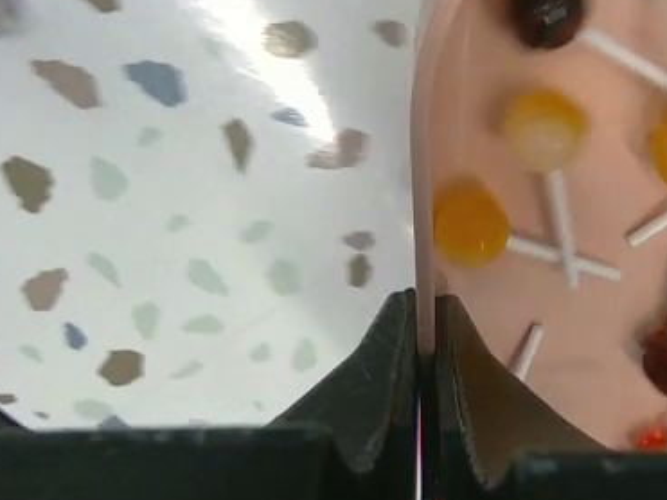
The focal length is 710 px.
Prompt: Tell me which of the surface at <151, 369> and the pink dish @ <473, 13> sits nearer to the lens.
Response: pink dish @ <473, 13>

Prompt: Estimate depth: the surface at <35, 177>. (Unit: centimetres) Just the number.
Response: 24.1

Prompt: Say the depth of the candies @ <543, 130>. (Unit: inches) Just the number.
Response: 6.0

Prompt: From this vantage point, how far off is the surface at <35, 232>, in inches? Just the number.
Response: 9.9

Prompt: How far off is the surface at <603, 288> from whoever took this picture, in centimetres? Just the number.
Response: 17.9

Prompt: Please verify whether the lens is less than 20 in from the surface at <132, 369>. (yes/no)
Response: Yes

